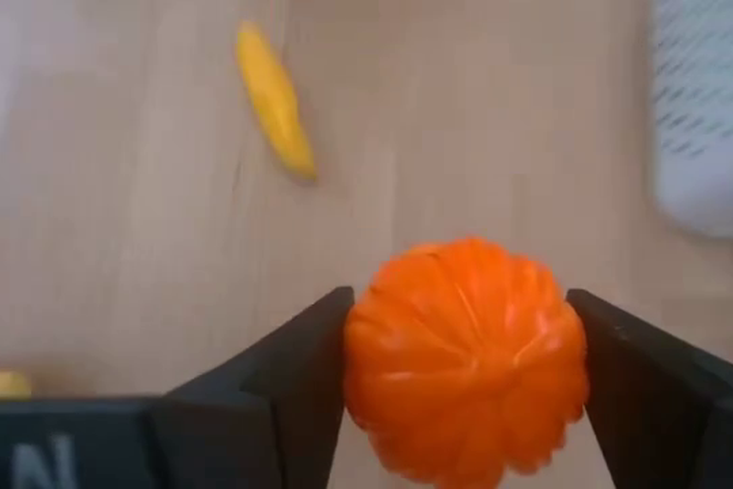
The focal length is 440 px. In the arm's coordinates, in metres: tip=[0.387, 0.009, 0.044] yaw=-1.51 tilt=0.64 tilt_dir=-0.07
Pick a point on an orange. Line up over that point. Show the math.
Orange: at (466, 356)
Where the gripper would land: (463, 317)
Offset right in the picture ≈ -0.005 m
Offset up in the picture ≈ -0.010 m
Picture right, in the arm's axes = (cos(yaw), sin(yaw)) = (cos(-1.51), sin(-1.51)) = (0.061, -0.998)
Picture up, in the arm's axes = (-sin(yaw), cos(yaw)) = (0.998, 0.061)
Move = offset right · picture right + offset up · picture up = -0.005 · (0.061, -0.998) + (-0.010) · (0.998, 0.061) = (-0.010, 0.004) m
New position = tip + move = (0.387, 0.009) + (-0.010, 0.004) = (0.377, 0.013) m
Length of the move = √((-0.010)² + 0.004²) = 0.011 m
Lined up already (within 0.02 m)? 0.011 < 0.02, so yes
